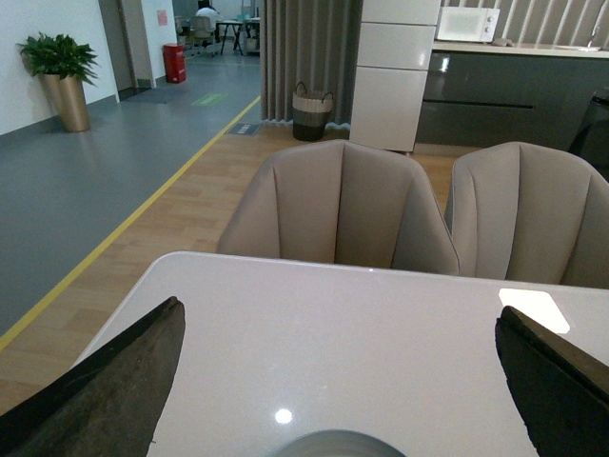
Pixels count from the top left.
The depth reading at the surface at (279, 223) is 79.9 cm.
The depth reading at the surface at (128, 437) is 7.5 cm.
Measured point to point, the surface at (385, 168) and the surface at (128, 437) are 72.8 cm apart.
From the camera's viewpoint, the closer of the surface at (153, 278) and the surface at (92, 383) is the surface at (92, 383).
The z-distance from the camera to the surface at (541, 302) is 66.2 cm.
